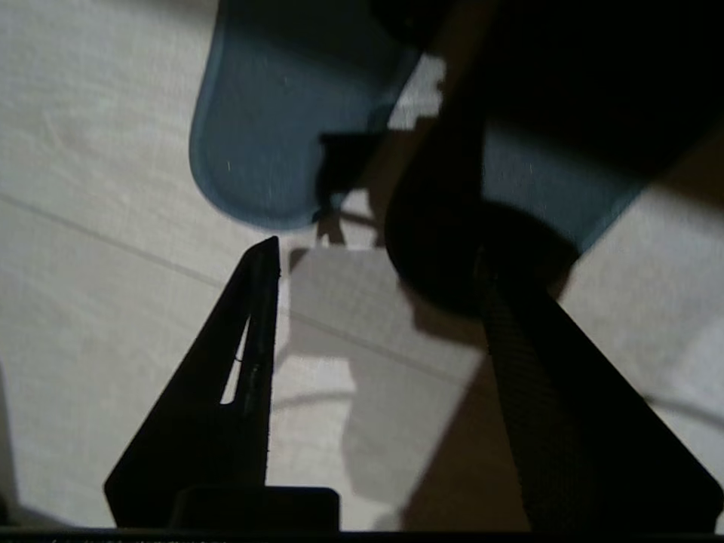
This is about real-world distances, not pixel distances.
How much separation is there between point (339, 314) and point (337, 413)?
0.065 meters

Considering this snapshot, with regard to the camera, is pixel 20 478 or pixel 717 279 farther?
pixel 20 478

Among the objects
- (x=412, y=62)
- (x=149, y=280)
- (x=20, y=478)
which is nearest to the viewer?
(x=412, y=62)

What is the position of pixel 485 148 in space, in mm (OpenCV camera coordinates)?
(51, -52, 206)

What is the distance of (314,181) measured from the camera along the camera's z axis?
0.720ft

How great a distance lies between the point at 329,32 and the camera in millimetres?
189

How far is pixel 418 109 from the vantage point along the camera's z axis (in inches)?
8.03

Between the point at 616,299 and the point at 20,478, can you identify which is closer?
the point at 616,299

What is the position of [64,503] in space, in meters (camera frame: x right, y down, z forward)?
(-0.225, 0.175, 0.354)

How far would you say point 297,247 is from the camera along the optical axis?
240 millimetres

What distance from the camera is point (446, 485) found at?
11.25 inches

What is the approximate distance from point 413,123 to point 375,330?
105mm

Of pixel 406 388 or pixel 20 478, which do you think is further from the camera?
pixel 20 478

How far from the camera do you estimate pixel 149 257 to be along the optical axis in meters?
0.256

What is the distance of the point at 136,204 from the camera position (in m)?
0.245

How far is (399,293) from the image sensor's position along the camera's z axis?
0.241 m

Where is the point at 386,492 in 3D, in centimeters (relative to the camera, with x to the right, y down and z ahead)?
(1.4, 13.4, 29.6)

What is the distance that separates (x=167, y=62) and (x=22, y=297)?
0.571 feet

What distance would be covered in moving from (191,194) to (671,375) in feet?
0.816

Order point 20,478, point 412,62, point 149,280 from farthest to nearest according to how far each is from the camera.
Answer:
1. point 20,478
2. point 149,280
3. point 412,62

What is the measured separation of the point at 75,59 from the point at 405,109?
0.155 m

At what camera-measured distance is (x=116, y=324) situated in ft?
0.912

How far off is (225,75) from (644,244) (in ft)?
0.633
